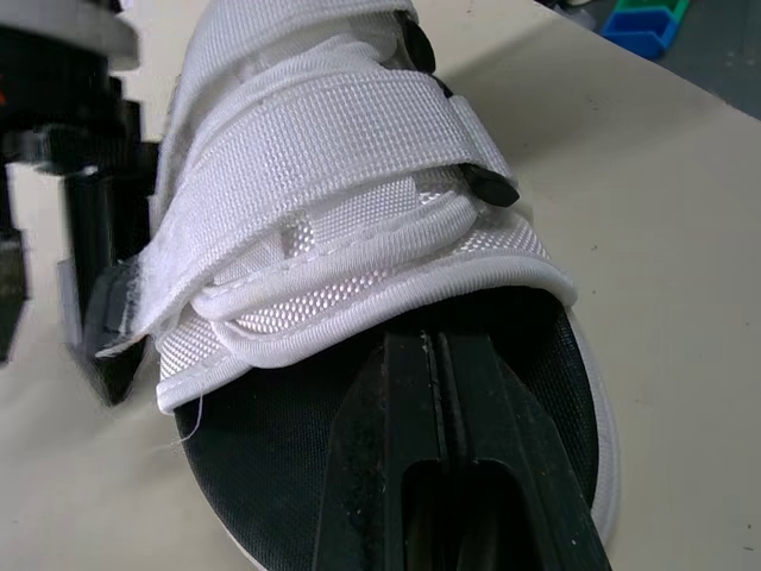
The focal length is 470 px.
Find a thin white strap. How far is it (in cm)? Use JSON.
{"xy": [334, 136], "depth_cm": 9.1}
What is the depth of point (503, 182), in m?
0.09
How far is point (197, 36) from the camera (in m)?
0.12
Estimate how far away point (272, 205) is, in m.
0.09
